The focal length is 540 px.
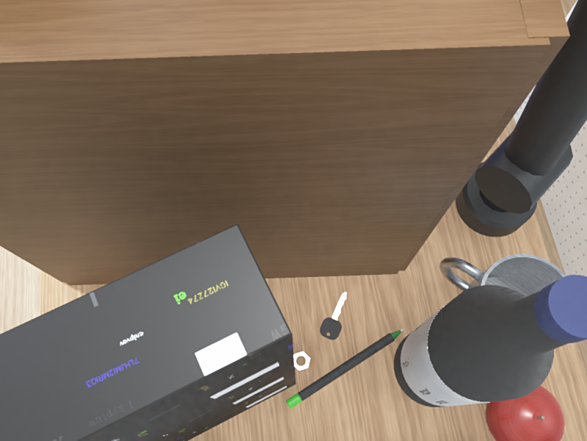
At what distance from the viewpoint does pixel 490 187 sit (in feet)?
1.672

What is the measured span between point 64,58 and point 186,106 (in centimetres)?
5.7

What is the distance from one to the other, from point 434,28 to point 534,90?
0.227 m

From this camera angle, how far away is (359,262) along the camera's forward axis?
0.519 meters

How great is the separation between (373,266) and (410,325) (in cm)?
7.4

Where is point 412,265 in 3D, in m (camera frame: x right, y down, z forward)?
(0.126, 0.048, 0.571)

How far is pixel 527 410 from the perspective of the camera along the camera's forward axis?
463 mm

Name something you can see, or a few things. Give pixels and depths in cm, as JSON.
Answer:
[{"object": "nut", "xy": [305, 357], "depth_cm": 53.0}, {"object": "bottle", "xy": [491, 343], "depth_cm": 31.8}, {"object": "key", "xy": [332, 322], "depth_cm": 54.7}, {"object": "pen", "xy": [342, 369], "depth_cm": 52.5}]

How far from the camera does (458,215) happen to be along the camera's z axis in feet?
1.935

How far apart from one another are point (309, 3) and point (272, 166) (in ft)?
0.358

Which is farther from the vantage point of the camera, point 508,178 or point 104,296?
point 508,178

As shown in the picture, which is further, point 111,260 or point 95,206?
point 111,260

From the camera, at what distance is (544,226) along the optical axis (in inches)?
48.76

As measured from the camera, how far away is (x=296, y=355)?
20.90 inches

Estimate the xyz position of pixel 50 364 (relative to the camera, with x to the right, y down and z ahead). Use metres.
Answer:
(-0.099, 0.059, 0.221)

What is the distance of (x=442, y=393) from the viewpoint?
411 mm

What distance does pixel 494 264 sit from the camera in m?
0.491

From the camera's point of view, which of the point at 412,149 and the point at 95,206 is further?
the point at 95,206
